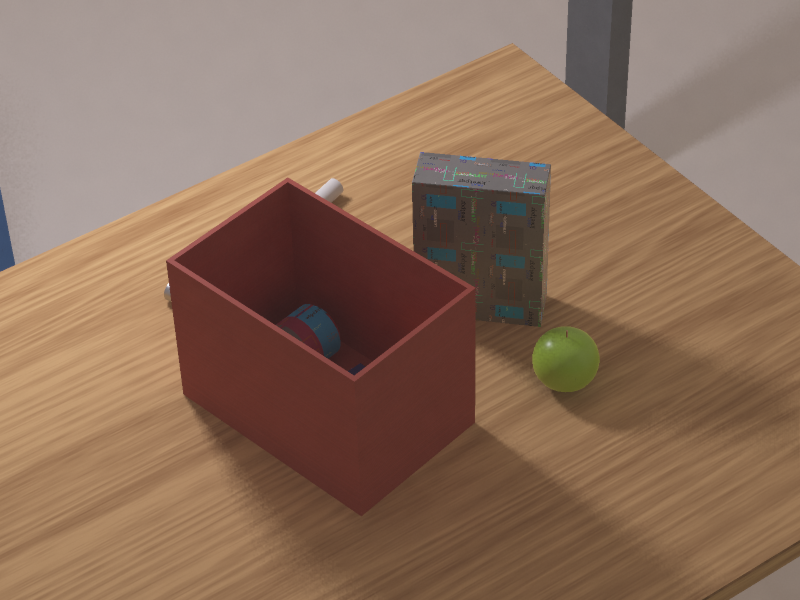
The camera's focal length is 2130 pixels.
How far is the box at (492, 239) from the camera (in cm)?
263.5
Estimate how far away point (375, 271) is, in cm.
252.5
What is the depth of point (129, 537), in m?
2.438
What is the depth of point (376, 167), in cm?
292.0
